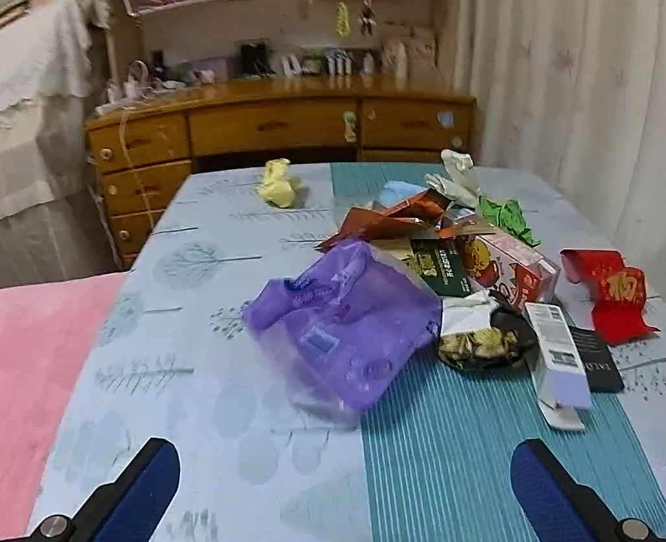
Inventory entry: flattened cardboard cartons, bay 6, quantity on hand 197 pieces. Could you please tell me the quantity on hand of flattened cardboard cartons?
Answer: There are 197 pieces on hand.
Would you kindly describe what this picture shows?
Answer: A two-fingered gripper faces a cloth-covered table scattered with crumpled bags, wrappers and small boxes, with a drawered desk and a pale curtain behind it.
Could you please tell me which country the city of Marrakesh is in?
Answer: Marrakesh is in Morocco.
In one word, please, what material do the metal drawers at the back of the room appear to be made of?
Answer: Wood
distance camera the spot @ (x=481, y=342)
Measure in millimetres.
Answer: Looks like 276mm.
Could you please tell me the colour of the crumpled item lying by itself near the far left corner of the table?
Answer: The crumpled item is pale yellow.
